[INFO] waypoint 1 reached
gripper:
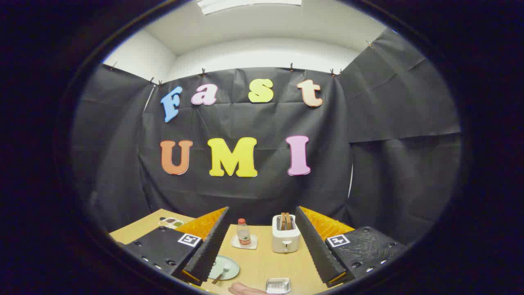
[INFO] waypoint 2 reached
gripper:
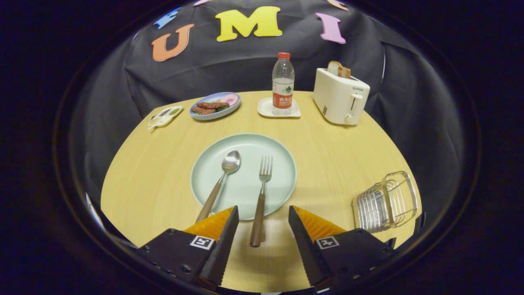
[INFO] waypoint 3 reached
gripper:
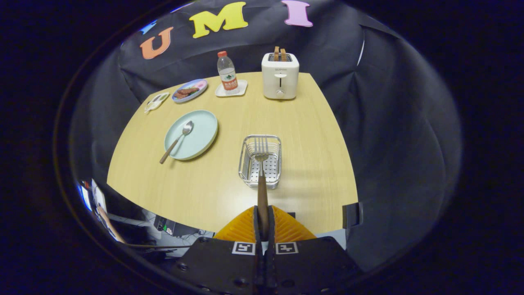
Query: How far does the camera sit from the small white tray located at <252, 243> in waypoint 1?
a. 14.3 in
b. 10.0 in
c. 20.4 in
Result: c
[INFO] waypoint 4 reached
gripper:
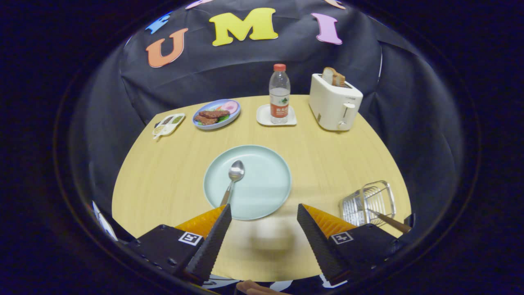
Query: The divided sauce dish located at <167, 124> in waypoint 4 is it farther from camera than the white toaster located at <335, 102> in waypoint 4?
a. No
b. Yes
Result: b
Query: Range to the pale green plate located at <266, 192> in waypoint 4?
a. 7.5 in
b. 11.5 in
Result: b
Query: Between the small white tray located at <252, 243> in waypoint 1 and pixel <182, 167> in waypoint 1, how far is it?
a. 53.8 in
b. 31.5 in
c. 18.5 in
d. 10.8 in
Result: b
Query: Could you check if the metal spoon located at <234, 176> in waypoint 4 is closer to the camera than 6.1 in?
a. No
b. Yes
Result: a
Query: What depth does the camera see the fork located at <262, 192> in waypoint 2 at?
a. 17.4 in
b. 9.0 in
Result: b
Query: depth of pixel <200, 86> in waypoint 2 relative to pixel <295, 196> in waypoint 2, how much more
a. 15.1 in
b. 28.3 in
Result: a
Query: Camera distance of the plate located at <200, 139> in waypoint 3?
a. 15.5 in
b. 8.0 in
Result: a
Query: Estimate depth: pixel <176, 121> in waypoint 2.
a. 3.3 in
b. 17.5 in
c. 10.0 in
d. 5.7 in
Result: b
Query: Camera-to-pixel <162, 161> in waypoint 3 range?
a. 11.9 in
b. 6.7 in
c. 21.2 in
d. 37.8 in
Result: a
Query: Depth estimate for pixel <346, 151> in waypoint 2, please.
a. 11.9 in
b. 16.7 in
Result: a
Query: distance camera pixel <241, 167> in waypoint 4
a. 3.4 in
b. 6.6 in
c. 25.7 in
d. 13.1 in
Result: d
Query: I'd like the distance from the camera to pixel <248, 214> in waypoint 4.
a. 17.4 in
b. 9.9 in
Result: b
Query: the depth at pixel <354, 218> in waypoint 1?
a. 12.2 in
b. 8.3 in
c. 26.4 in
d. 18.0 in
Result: c
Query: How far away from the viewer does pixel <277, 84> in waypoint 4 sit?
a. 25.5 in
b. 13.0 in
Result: b
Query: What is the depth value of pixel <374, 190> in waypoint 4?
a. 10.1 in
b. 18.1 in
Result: a
